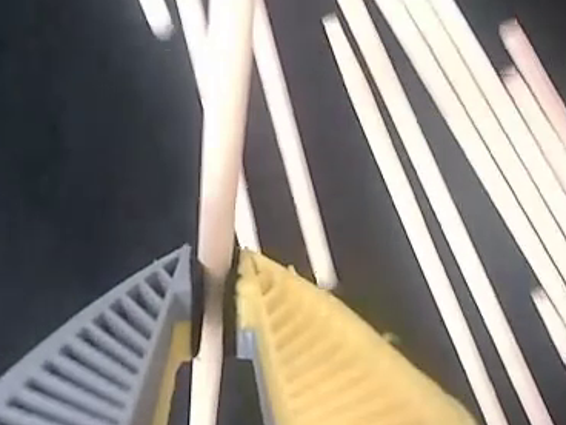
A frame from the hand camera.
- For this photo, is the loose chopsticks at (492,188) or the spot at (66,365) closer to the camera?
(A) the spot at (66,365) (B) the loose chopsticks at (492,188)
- A
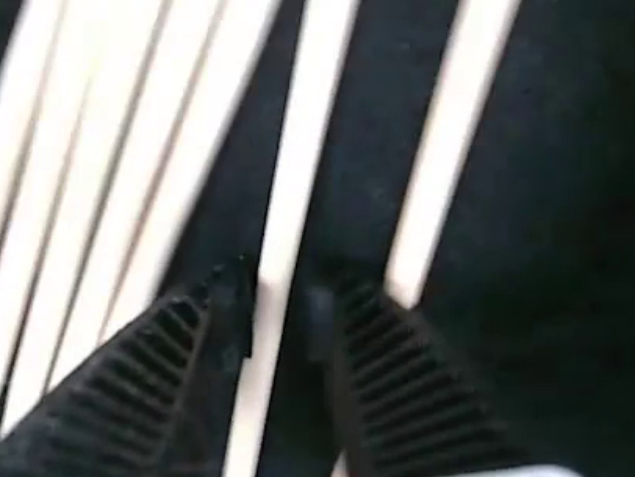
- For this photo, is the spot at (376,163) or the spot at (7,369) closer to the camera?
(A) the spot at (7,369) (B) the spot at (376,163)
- B
